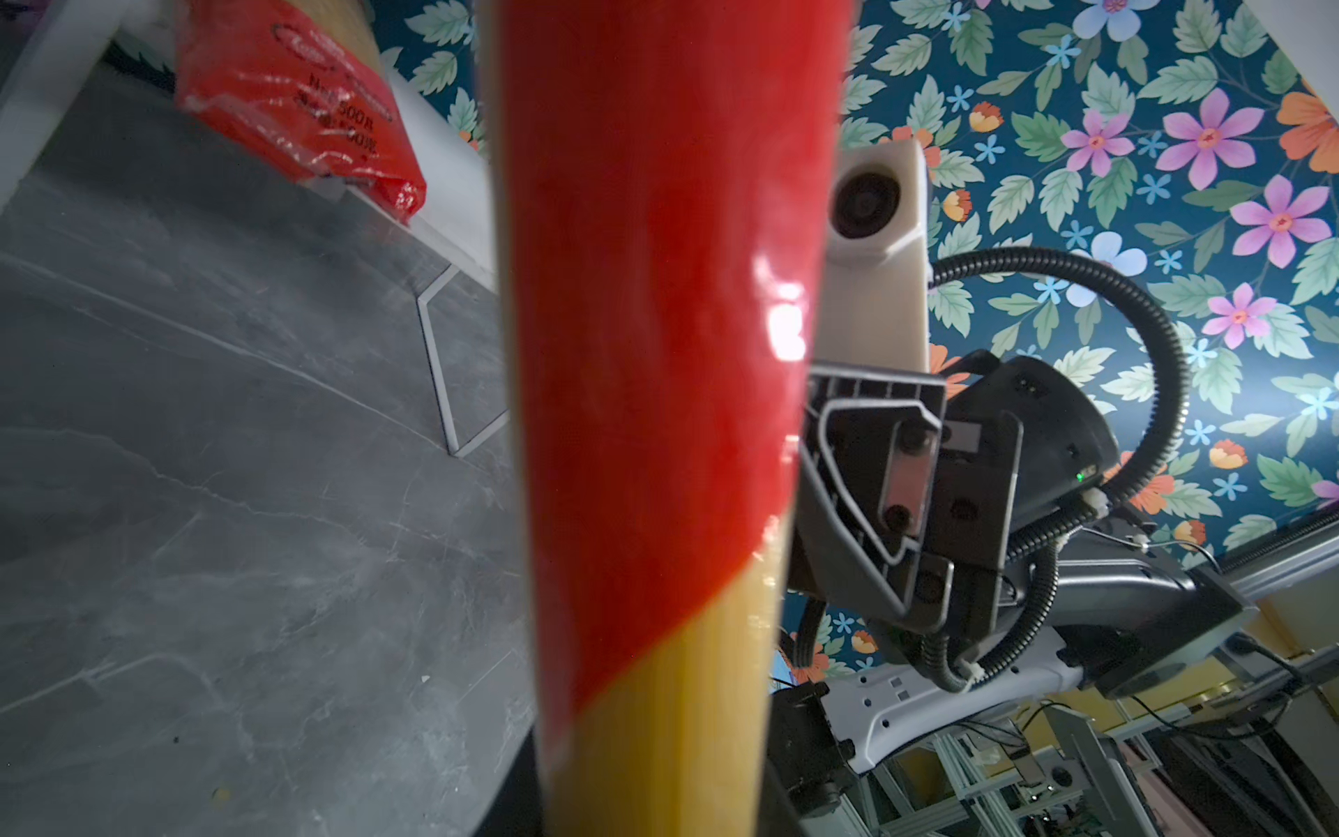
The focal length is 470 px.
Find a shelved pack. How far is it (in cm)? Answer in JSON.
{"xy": [298, 109], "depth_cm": 16.9}
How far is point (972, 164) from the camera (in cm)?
62.1
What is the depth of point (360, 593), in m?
0.290
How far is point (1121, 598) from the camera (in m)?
0.308
